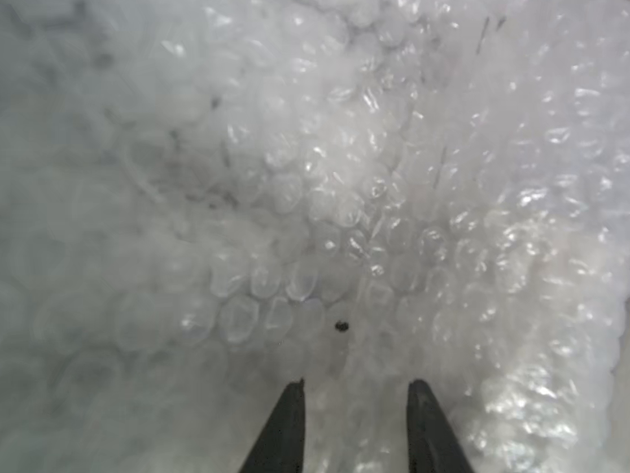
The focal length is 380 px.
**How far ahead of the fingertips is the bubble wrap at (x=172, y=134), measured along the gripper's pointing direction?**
0.4 inches

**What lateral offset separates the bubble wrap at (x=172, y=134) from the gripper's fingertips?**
left: 1.4 inches

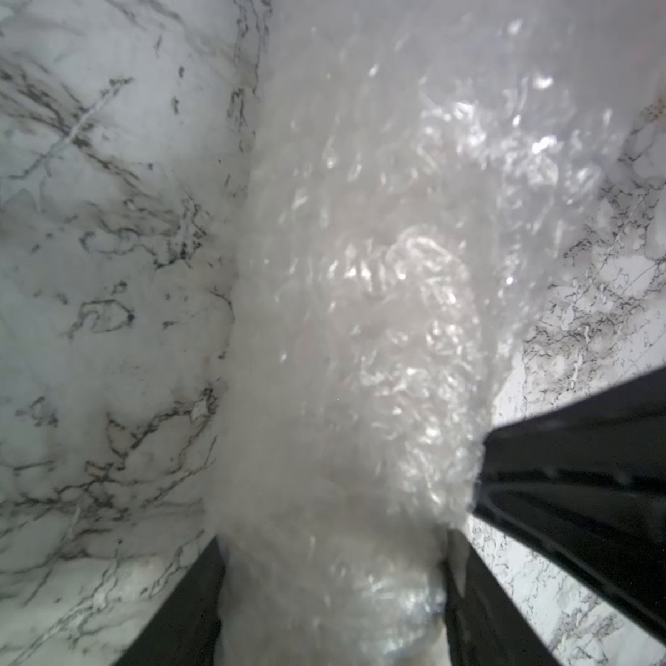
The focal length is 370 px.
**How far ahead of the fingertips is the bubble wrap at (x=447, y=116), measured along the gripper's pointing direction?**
0.5 inches

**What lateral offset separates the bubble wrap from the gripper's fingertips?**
right: 0.8 inches

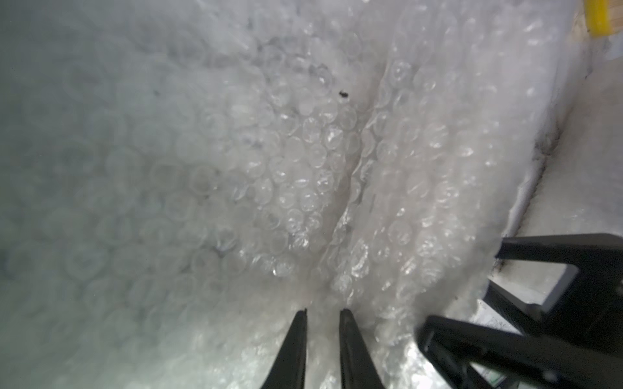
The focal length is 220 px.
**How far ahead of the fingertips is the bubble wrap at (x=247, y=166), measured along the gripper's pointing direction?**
0.9 inches

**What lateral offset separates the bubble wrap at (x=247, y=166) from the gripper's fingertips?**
left: 1.1 inches

